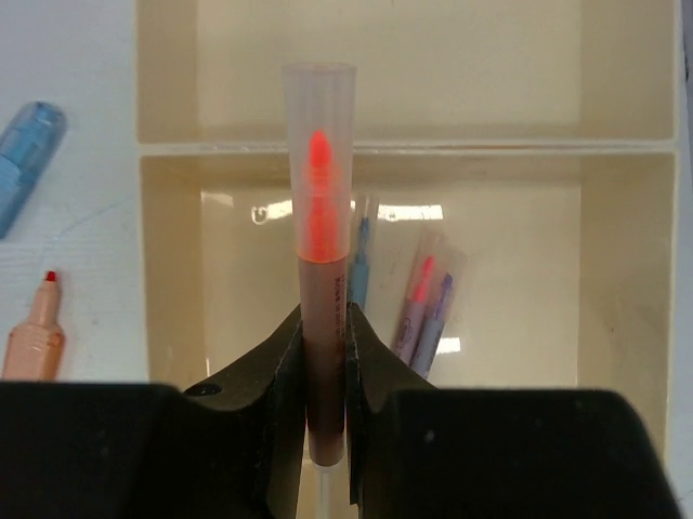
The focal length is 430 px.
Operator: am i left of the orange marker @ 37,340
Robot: no
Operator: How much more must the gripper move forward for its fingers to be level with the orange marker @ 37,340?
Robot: ~3.4 centimeters
